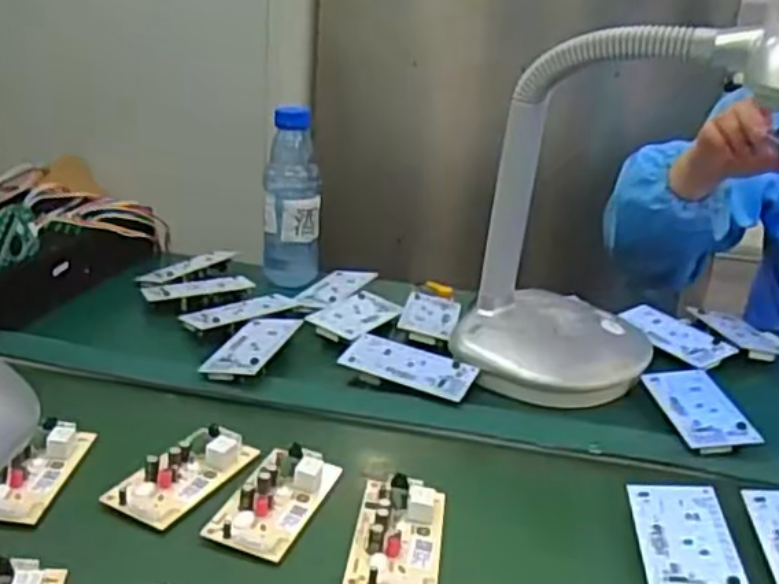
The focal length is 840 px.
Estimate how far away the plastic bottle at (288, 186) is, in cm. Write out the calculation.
Endpoints: (292, 105), (292, 289)
True span ≈ 20.6 cm
Apparent span = 289 - 105 = 184 px
Depth = focal length * true span / apparent span = 840 * 20.6 / 184 = 94.0 cm
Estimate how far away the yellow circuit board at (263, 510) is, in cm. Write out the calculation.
Endpoints: (310, 449), (237, 550)
True span ≈ 8.6 cm
Apparent span = sqrt((310 - 237)^2 + (550 - 449)^2) = 125 px
Depth = focal length * true span / apparent span = 840 * 8.6 / 125 = 57.8 cm
